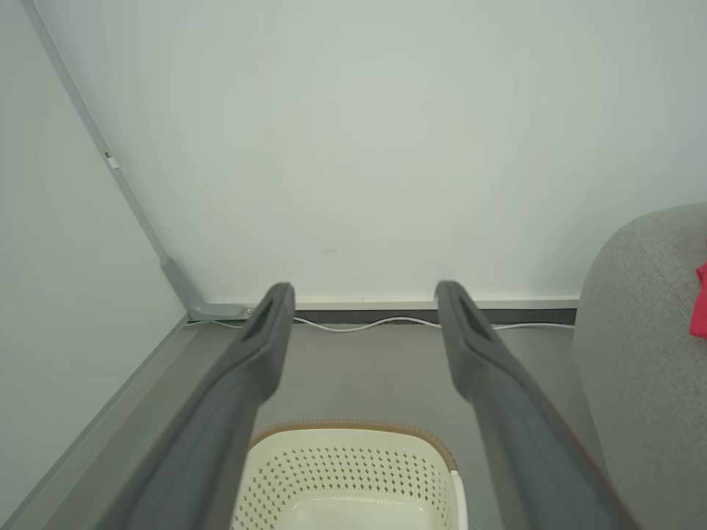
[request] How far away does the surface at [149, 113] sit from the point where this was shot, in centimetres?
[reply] about 66.1 cm
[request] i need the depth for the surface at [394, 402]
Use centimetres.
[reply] about 63.0 cm
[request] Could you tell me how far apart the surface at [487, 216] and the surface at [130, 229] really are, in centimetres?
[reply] about 70.6 cm
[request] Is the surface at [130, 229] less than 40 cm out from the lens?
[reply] no
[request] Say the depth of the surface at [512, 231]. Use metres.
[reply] about 0.628 m
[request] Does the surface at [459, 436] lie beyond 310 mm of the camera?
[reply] yes
